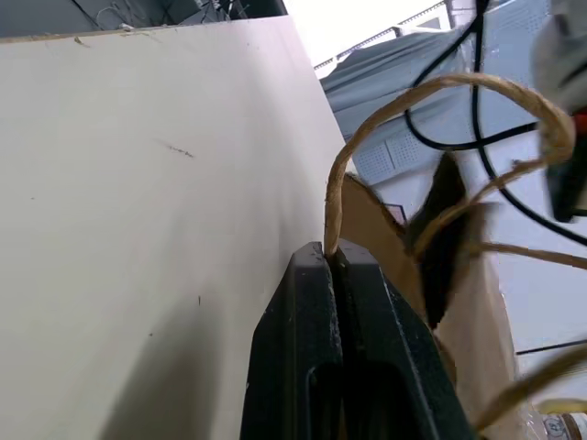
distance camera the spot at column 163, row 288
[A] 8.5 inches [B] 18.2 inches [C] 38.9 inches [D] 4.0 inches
D
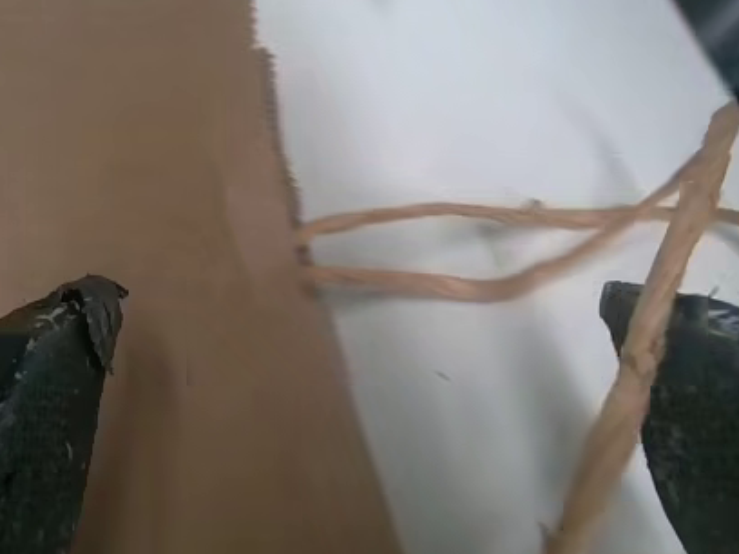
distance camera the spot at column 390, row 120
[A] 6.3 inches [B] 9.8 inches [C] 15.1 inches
A
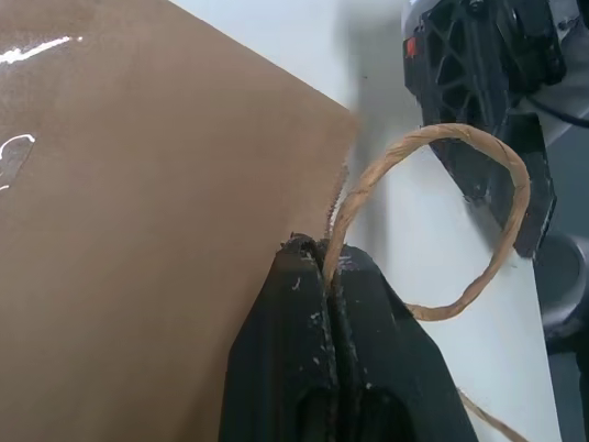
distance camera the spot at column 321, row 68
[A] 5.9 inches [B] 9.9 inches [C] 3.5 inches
B
